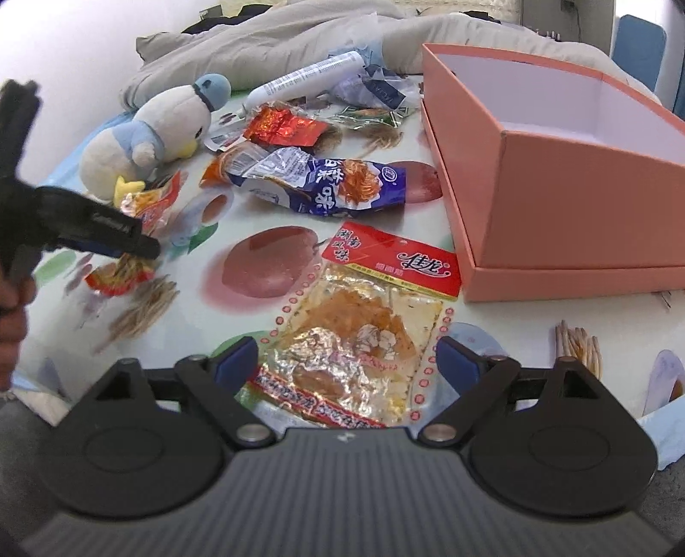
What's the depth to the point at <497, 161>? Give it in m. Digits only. 0.128
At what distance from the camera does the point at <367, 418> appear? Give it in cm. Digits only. 13.9
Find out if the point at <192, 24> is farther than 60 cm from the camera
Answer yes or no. Yes.
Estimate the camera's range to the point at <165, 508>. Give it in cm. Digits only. 3.2
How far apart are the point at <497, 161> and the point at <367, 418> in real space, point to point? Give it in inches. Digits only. 5.3
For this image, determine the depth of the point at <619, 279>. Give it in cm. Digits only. 16.5
